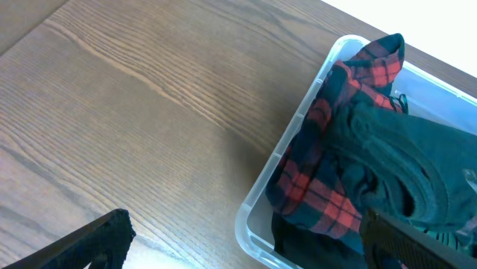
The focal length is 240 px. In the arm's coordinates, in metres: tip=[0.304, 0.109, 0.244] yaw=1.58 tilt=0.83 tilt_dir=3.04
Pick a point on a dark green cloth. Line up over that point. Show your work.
Dark green cloth: at (408, 156)
Where the gripper would land: (218, 226)
Error right in the image ≈ 0.160 m
Error up in the image ≈ 0.057 m
Image right, in the arm's axes = (cos(yaw), sin(yaw)) = (cos(1.58), sin(1.58)) = (-0.009, 1.000)
Image up, in the arm's axes = (-sin(yaw), cos(yaw)) = (-1.000, -0.009)
Move = error right · image right + error up · image up = 0.160 · (-0.009, 1.000) + 0.057 · (-1.000, -0.009) = (-0.058, 0.159) m
Goal = tip + move = (0.304, 0.109) + (-0.058, 0.159) = (0.246, 0.268) m
Distance to move = √((-0.058)² + 0.159²) = 0.169 m
Already lined up (within 0.02 m)? 0.169 ≥ 0.02, so no
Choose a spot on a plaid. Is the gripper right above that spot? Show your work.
Plaid: at (308, 199)
Where the gripper would land: (218, 226)
Error right in the image ≈ 0.085 m
Error up in the image ≈ 0.024 m
Image right, in the arm's axes = (cos(yaw), sin(yaw)) = (cos(1.58), sin(1.58)) = (-0.009, 1.000)
Image up, in the arm's axes = (-sin(yaw), cos(yaw)) = (-1.000, -0.009)
Move = error right · image right + error up · image up = 0.085 · (-0.009, 1.000) + 0.024 · (-1.000, -0.009) = (-0.025, 0.085) m
Goal = tip + move = (0.304, 0.109) + (-0.025, 0.085) = (0.279, 0.194) m
Distance to move = √((-0.025)² + 0.085²) = 0.089 m
Lined up (within 0.02 m)? 0.089 ≥ 0.02, so no
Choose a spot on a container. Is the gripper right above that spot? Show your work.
Container: at (443, 104)
Where the gripper would land: (218, 226)
Error right in the image ≈ 0.267 m
Error up in the image ≈ 0.139 m
Image right, in the arm's axes = (cos(yaw), sin(yaw)) = (cos(1.58), sin(1.58)) = (-0.009, 1.000)
Image up, in the arm's axes = (-sin(yaw), cos(yaw)) = (-1.000, -0.009)
Move = error right · image right + error up · image up = 0.267 · (-0.009, 1.000) + 0.139 · (-1.000, -0.009) = (-0.141, 0.266) m
Goal = tip + move = (0.304, 0.109) + (-0.141, 0.266) = (0.163, 0.375) m
Distance to move = √((-0.141)² + 0.266²) = 0.301 m
Lined up (within 0.02 m)? 0.301 ≥ 0.02, so no
